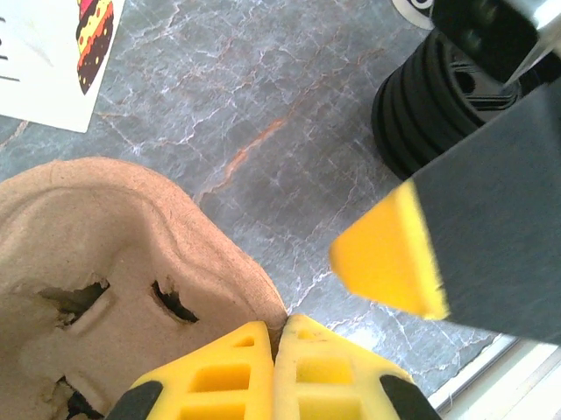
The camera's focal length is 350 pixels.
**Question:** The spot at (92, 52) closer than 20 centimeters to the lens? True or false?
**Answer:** True.

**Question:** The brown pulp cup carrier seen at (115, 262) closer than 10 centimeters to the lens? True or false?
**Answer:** False.

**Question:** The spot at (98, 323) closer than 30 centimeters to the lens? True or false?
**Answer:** True.

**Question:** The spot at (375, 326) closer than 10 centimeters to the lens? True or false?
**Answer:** False.

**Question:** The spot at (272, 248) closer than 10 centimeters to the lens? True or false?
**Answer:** False.

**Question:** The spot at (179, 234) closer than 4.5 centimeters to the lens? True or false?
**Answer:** False.

